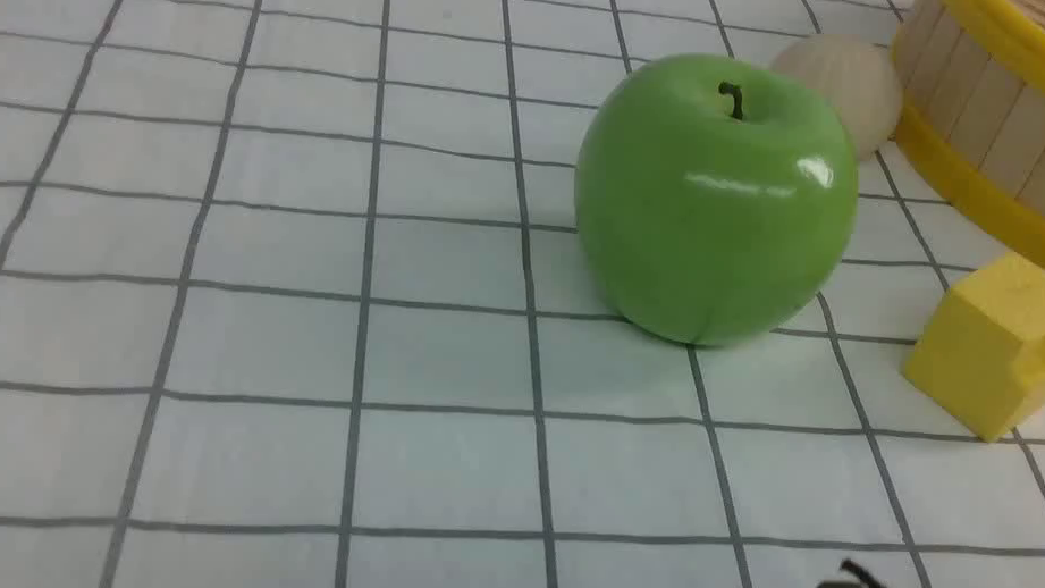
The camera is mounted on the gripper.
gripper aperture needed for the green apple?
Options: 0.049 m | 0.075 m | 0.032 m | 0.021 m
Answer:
0.075 m
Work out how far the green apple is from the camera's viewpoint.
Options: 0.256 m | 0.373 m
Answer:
0.256 m
